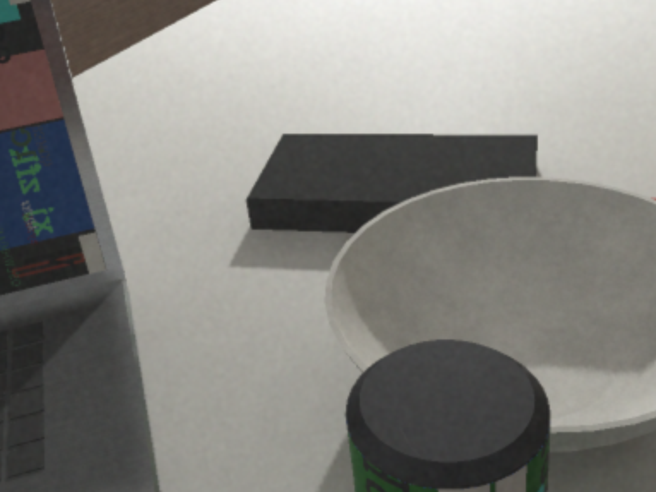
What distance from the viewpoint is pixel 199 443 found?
40.9 centimetres

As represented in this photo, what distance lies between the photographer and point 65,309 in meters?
0.488

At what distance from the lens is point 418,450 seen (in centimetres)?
21.5

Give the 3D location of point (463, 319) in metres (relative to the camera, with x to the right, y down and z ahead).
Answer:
(0.070, 0.038, 0.457)

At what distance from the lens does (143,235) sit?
0.568 m

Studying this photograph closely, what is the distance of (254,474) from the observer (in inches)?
15.37

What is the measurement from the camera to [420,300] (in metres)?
0.459

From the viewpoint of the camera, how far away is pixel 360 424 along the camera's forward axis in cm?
22.5

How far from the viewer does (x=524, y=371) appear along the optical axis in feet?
0.771

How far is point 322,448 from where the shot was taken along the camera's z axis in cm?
39.9
